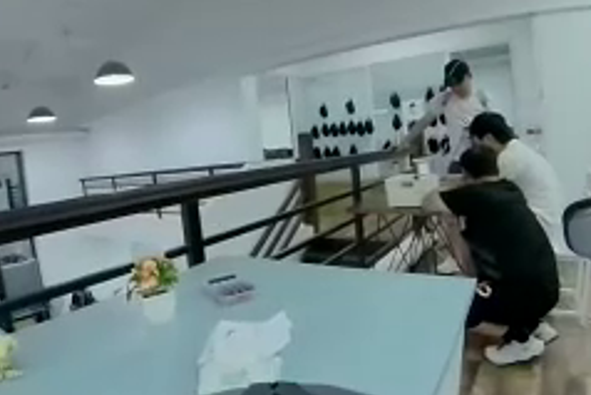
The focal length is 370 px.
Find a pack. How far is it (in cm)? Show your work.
Position in the image: (242, 354)
Edges: (197, 361), (287, 346)
Size in pixels = √((287 − 197)² + (361 − 346)²) = 91 px
Physical size ≈ 13.4 cm
Depth = focal length × physical size ÷ size in pixels = 370 × 13.4 ÷ 91 = 54.5 cm
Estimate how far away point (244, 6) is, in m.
4.075
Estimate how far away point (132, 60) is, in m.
5.005
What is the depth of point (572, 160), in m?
2.852
